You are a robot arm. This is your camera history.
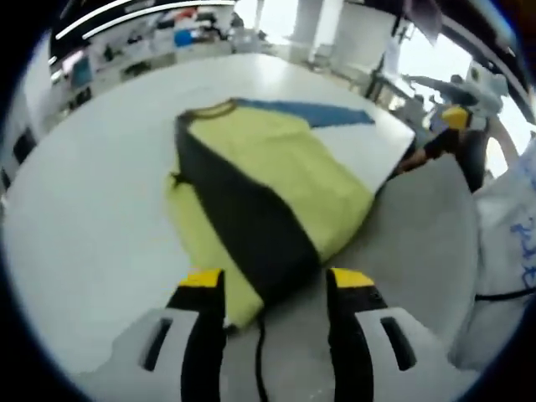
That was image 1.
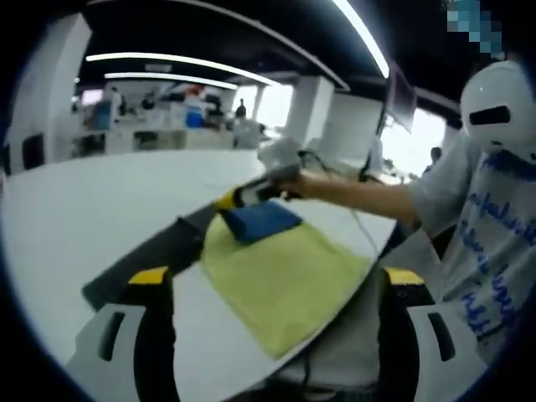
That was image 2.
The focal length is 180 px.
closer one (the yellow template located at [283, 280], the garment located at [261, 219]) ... yellow template
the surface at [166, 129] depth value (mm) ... 2008
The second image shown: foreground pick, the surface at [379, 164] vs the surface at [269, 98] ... surface at [379, 164]
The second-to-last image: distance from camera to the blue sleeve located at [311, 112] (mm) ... 444
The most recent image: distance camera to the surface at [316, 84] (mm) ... 3921
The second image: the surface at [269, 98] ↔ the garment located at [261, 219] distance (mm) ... 5903
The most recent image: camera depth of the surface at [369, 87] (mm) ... 3717
